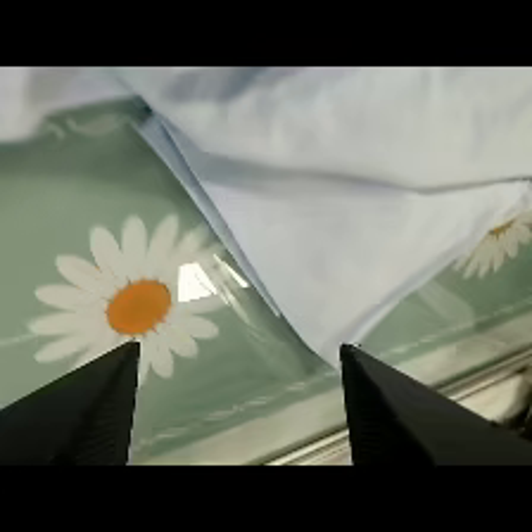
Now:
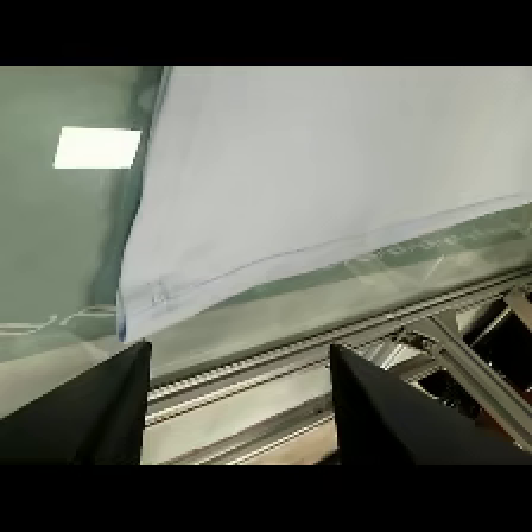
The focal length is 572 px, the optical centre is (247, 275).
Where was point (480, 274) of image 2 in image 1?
[480, 361]
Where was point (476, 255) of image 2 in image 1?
[454, 350]
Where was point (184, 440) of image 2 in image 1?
out of view
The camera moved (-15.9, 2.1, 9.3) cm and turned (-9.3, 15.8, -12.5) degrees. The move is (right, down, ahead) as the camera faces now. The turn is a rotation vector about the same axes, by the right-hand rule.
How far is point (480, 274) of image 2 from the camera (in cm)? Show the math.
Match in image 1: (480, 361)
Lens distortion: small
Without the rotation = (480, 361) rotated by (9.3, -15.8, 12.5) degrees = (297, 293)
Disparity in x = 297 - 480 = -183 px
Pixels from centre = 297 - 247 = 50 px
Depth = (focal length * move right - pixels from centre * move ahead) / disparity = (572 * (-15.9) - 50 * 9.3) / (-183) = (-9094.8 - 465) / (-183) = -9559.8 / (-183) = 52.2 cm
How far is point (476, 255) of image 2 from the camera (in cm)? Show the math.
Match in image 1: (454, 350)
Lens distortion: small
Without the rotation = (454, 350) rotated by (9.3, -15.8, 12.5) degrees = (278, 279)
Disparity in x = 278 - 476 = -198 px
Pixels from centre = 278 - 247 = 31 px
Depth = (focal length * move right - pixels from centre * move ahead) / disparity = (572 * (-15.9) - 31 * 9.3) / (-198) = (-9094.8 - 288.3) / (-198) = -9383.1 / (-198) = 47.4 cm
